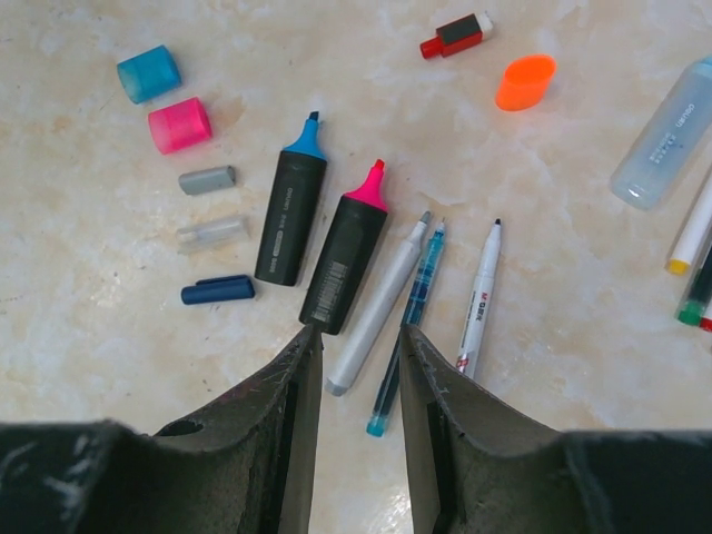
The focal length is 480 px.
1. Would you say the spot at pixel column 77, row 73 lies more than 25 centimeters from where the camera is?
yes
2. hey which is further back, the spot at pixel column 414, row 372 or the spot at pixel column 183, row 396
the spot at pixel column 183, row 396
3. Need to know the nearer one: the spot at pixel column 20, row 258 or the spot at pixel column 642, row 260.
the spot at pixel column 642, row 260
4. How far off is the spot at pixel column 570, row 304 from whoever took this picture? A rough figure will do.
roughly 25 centimeters
